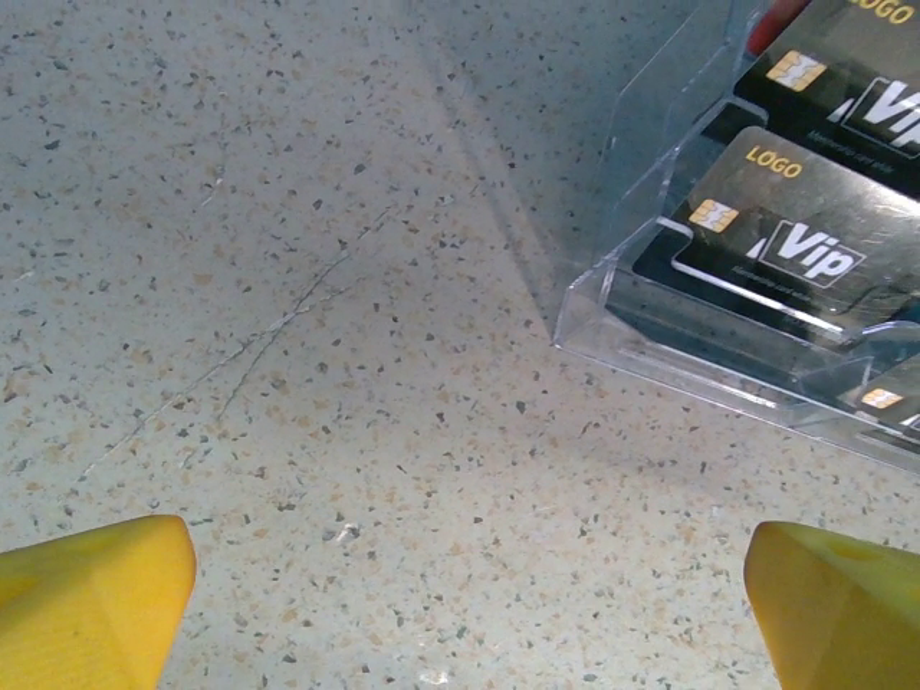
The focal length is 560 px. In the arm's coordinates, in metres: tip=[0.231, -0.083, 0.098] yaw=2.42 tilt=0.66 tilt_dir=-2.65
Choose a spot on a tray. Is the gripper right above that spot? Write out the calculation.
Tray: at (647, 345)
Where the gripper would land: (396, 489)
Error right in the picture ≈ 0.091 m
Error up in the picture ≈ 0.049 m
Picture right, in the arm's axes = (cos(yaw), sin(yaw)) = (cos(2.42), sin(2.42)) = (-0.751, 0.661)
Picture up, in the arm's axes = (-sin(yaw), cos(yaw)) = (-0.661, -0.751)
Move = error right × picture right + error up × picture up = 0.091 × (-0.751, 0.661) + 0.049 × (-0.661, -0.751) = (-0.101, 0.023) m
Target = tip + move = (0.231, -0.083) + (-0.101, 0.023) = (0.130, -0.060) m
Length of the move = √((-0.101)² + 0.023²) = 0.104 m
Lined up (within 0.02 m)? 0.104 ≥ 0.02, so no
